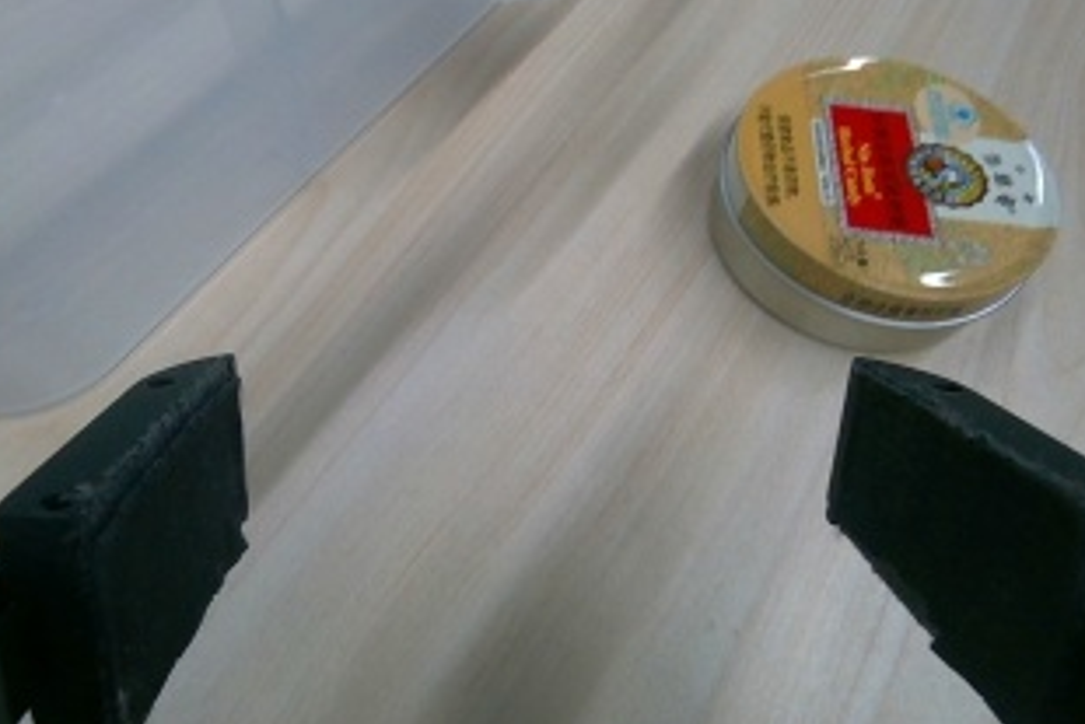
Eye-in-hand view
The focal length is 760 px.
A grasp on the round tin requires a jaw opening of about 6.6 centimeters.
